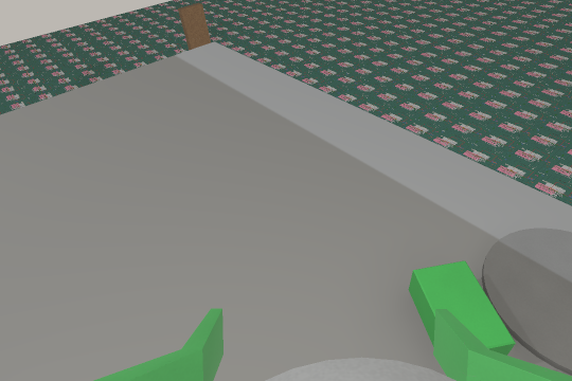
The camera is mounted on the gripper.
* **left/right shift for the coaster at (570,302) (centimeters; count right as positive):** +12.9
* **the block horizontal side vs hand:** right
* **point (477,258) side relative to gripper (left/right):** right
* **the coaster distance along gripper axis (centimeters):** 5.2
* **lateral correction for point (365,213) (centimeters; count right as positive):** +3.3
* **L/R offset from the gripper to point (562,282) (centimeters; positive means right):** +13.2
* **the block distance along gripper axis (centimeters):** 4.0
